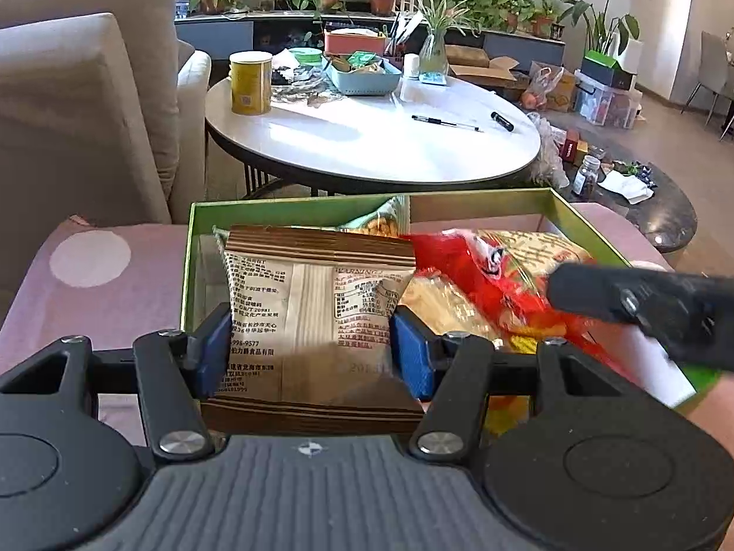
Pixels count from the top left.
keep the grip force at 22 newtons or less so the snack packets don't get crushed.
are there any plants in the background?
yes, there are several plants at the back of the room.

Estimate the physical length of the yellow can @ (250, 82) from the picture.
0.132 metres.

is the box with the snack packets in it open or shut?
open

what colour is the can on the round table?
yellow

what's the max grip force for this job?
22 newtons

